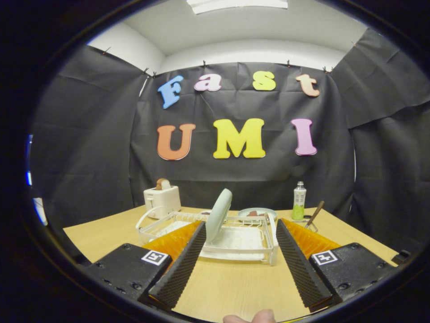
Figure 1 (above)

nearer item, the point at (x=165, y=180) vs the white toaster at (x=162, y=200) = white toaster at (x=162, y=200)
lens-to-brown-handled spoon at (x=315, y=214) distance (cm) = 34
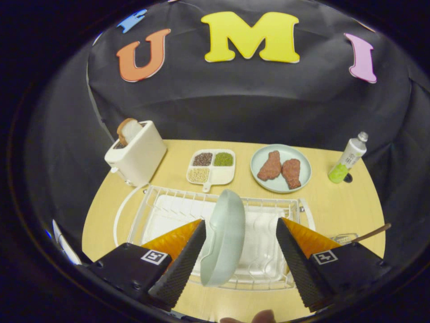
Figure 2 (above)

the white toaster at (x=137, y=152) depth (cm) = 43
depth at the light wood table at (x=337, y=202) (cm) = 31
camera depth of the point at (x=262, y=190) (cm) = 41
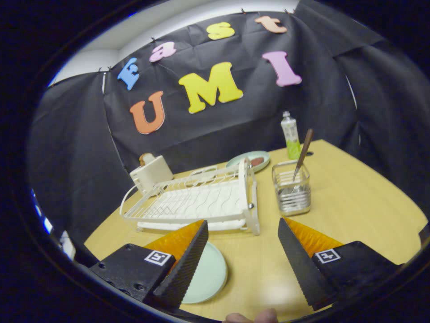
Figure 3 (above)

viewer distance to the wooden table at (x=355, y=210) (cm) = 17
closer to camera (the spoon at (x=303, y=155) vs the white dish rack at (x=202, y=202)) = spoon
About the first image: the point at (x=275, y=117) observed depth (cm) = 96
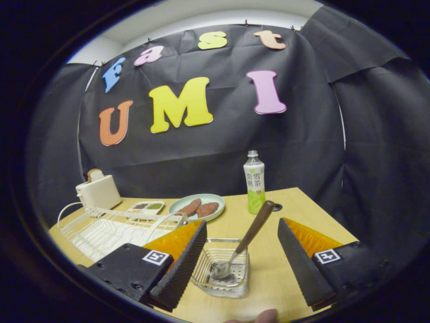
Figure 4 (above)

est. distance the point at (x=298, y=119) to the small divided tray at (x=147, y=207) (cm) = 88
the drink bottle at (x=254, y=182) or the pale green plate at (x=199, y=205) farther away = pale green plate
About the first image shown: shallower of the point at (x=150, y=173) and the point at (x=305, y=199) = point at (x=305, y=199)
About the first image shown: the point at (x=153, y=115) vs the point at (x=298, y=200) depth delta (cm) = 52
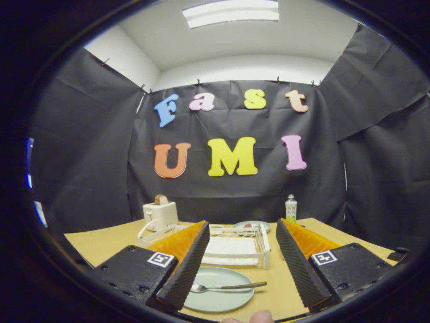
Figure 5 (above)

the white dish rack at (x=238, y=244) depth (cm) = 47
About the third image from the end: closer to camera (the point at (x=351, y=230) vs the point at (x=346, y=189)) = point at (x=351, y=230)
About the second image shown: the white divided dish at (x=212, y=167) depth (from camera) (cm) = 50
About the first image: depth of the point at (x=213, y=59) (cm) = 111
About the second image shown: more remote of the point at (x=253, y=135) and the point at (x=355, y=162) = point at (x=253, y=135)
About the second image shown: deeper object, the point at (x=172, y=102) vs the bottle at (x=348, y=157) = point at (x=172, y=102)
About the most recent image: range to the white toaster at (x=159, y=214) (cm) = 67
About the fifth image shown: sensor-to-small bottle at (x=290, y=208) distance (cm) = 61
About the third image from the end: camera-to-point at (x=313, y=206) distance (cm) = 25
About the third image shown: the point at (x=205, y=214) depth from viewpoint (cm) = 37
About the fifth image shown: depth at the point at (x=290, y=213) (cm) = 60
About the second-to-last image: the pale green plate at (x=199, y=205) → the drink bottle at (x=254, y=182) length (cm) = 25
